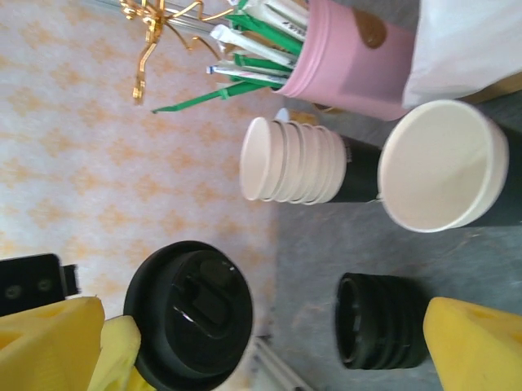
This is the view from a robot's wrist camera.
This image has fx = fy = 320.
Question: How deep is the cup near x=450, y=166 relative to the fingertips, in the gripper's pointing direction?
[a] 30.7 centimeters [b] 15.7 centimeters [c] 60.1 centimeters
Answer: [b] 15.7 centimeters

Question: Forward gap along the gripper's pointing direction between gripper tips and the black coffee lid near x=188, y=300?
[a] 3.6 centimeters [b] 6.3 centimeters
Answer: [b] 6.3 centimeters

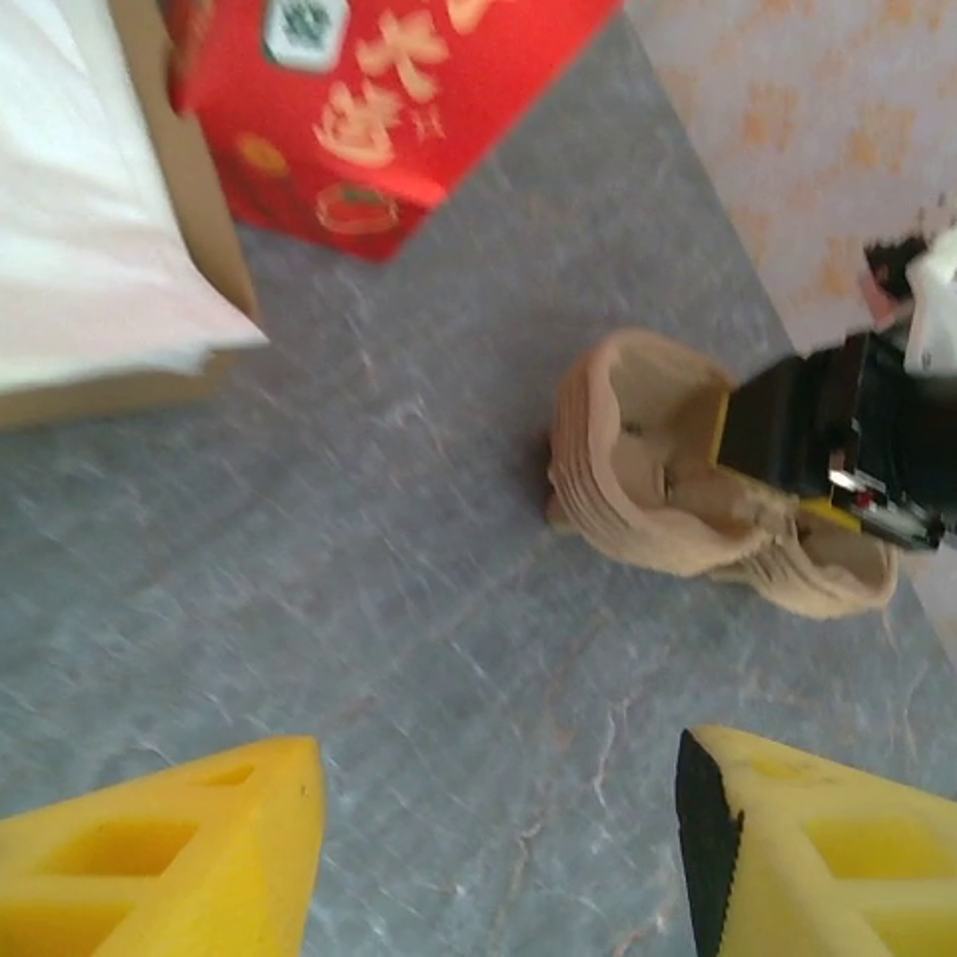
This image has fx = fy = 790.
Question: How deep is the red paper bag near x=347, y=110 relative to the fingertips, in the gripper's pointing direction?
[a] 12.1 centimeters [b] 25.8 centimeters
Answer: [b] 25.8 centimeters

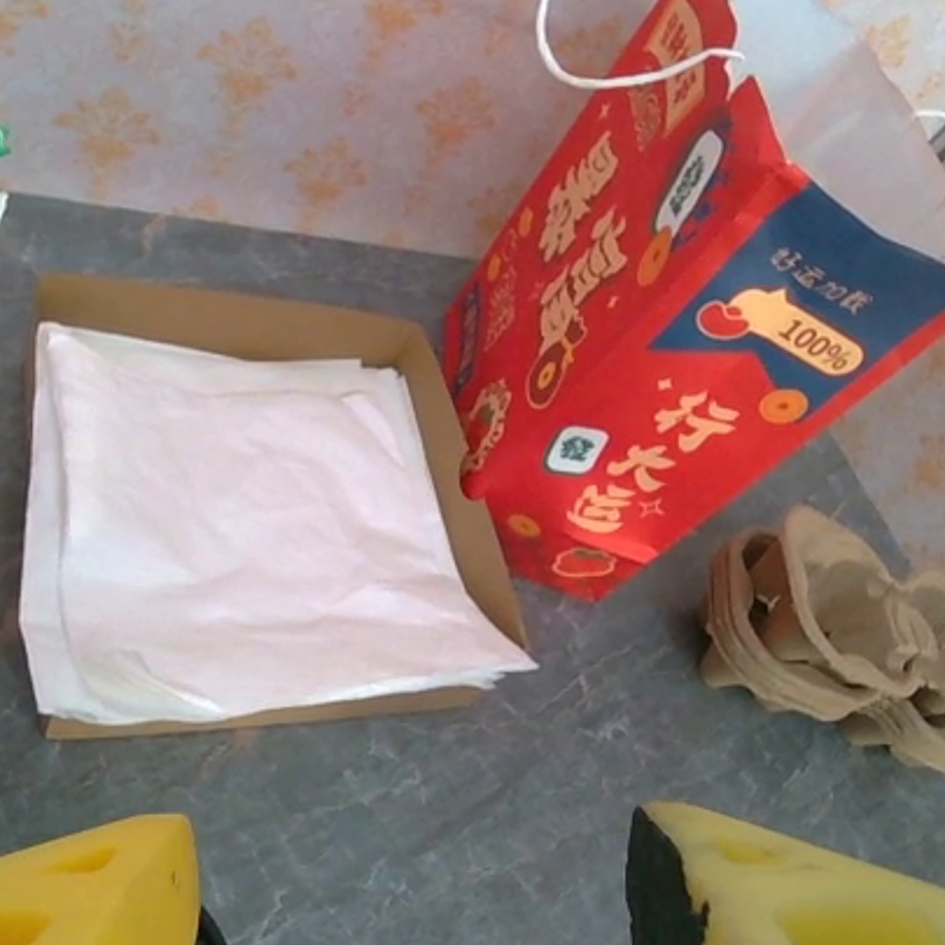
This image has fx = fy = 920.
Question: How deep is the red paper bag near x=743, y=243 relative to the fingertips, in the gripper's pointing direction?
[a] 9.3 centimeters [b] 16.6 centimeters [c] 29.4 centimeters
Answer: [c] 29.4 centimeters

